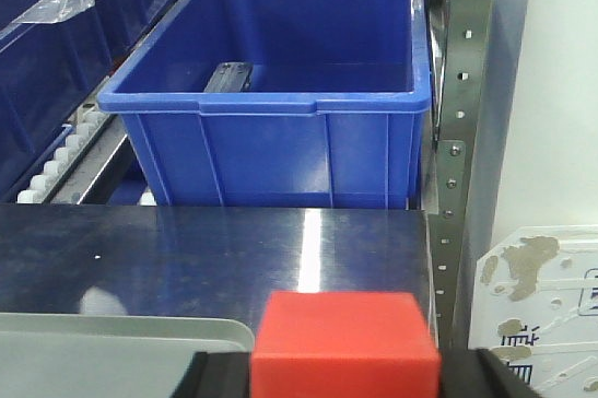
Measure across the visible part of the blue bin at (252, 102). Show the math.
Physical size ≈ 34.1 cm
Opposite edges: (100, 102), (430, 102)
Size in pixels = 430 - 100 = 330 px
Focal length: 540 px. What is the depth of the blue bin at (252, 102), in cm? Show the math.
Depth = focal length × physical size / size in pixels = 540 × 34.1 / 330 = 55.8 cm
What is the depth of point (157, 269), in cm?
54.9
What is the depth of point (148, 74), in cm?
65.5
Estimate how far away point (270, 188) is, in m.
0.639
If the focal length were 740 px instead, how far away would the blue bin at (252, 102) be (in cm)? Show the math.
Depth = focal length × physical size / size in pixels = 740 × 34.1 / 330 = 76.5 cm
